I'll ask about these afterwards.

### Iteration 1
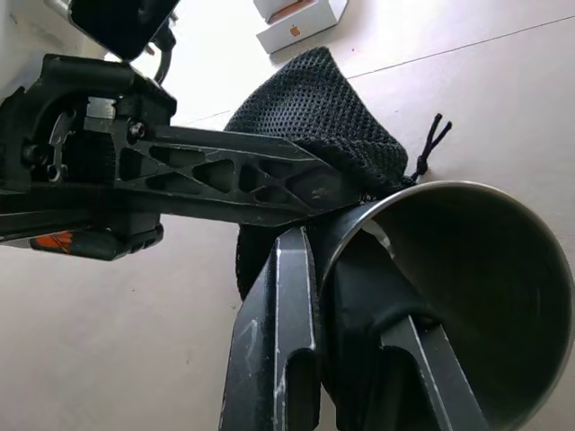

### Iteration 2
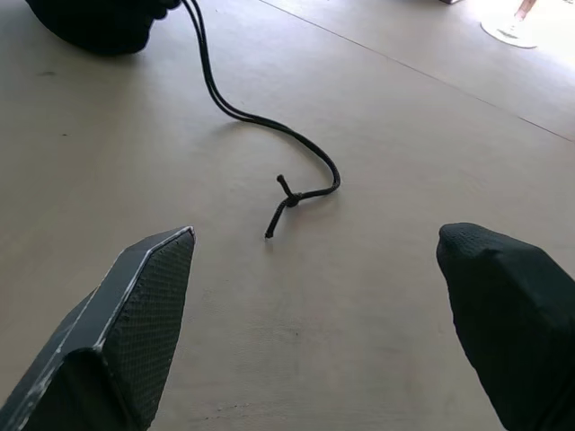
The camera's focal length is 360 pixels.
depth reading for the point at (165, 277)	7.8 cm.
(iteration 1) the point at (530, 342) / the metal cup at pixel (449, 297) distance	2.9 cm.
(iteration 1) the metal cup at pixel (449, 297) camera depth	11.1 cm.
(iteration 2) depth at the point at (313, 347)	12.9 cm.
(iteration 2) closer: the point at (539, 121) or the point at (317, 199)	The point at (317, 199).
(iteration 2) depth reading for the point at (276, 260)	14.9 cm.
